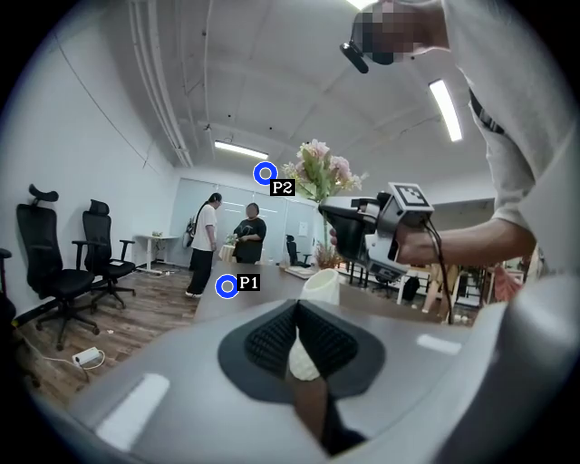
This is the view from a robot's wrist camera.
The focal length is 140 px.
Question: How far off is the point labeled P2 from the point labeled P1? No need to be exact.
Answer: Estimated: 411 cm.

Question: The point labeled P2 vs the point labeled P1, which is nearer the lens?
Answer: It's the point labeled P1.

